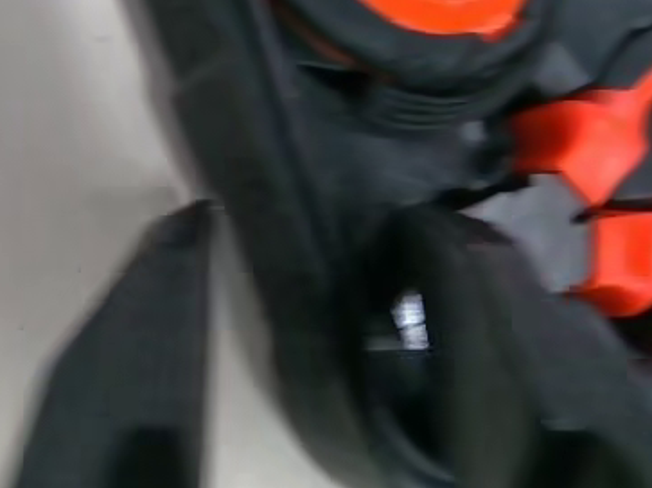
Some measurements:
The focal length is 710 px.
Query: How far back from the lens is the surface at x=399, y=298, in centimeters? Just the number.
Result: 10.1
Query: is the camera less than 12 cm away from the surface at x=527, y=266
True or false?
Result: true
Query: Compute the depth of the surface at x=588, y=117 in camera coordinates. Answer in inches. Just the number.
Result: 5.1
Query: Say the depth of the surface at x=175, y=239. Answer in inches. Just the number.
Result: 3.3
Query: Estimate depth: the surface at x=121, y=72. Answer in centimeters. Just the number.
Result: 11.1
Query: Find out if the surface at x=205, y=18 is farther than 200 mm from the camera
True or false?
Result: false
